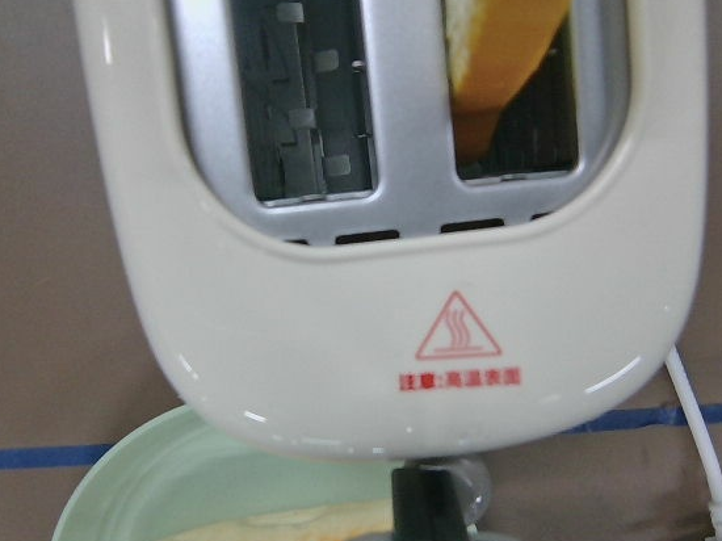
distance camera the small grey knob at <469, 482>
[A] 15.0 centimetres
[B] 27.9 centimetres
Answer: [A] 15.0 centimetres
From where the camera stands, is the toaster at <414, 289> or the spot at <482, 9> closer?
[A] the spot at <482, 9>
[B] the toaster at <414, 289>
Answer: [A] the spot at <482, 9>
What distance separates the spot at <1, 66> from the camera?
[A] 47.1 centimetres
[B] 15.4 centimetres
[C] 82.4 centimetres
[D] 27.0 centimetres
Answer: [D] 27.0 centimetres
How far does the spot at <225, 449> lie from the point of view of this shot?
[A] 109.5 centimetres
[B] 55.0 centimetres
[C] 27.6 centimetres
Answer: [C] 27.6 centimetres
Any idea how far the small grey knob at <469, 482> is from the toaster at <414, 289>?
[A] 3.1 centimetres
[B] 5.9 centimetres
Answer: [B] 5.9 centimetres
